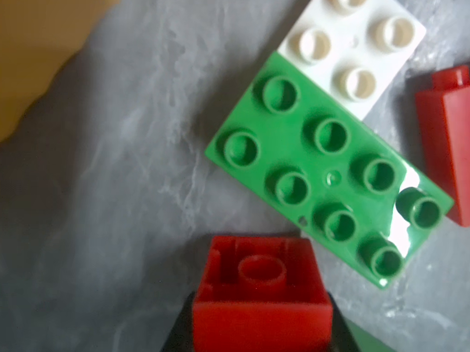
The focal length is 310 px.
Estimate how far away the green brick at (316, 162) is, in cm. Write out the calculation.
Real size ≈ 6.4 cm
Edge pixels: (238, 102), (421, 243)
Apparent size = √((421 - 238)² + (243 - 102)²) = 231 px
Depth = focal length × real size / apparent size = 310 × 6.4 / 231 = 8.6 cm
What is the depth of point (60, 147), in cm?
9.8
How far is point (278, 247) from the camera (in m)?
0.096
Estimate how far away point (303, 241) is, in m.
0.097
